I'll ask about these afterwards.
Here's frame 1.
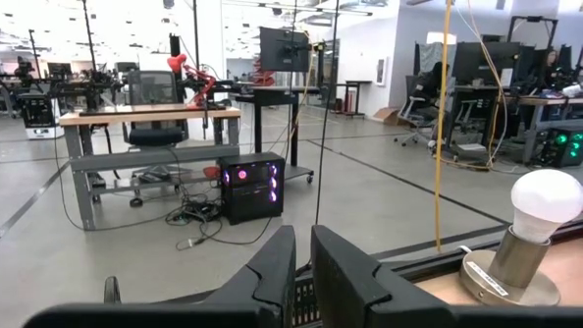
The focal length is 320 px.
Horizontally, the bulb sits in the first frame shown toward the right.
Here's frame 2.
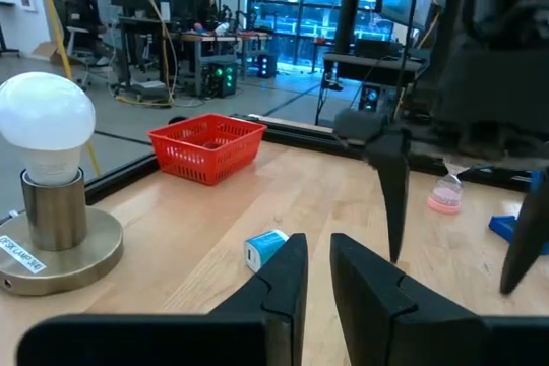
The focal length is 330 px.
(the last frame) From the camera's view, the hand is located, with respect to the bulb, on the right.
